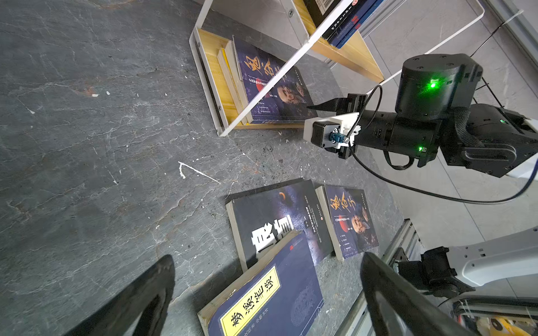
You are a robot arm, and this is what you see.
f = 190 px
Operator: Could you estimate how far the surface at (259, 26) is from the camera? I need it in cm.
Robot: Around 55.5cm
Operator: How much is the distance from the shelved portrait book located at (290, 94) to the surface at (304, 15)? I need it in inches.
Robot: Around 7.0in
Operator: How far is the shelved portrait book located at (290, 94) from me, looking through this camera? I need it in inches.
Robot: Around 15.1in
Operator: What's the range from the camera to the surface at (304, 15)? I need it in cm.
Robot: Around 20.9cm
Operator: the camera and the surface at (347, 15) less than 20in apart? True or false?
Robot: True
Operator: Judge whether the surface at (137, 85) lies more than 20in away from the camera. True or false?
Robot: False
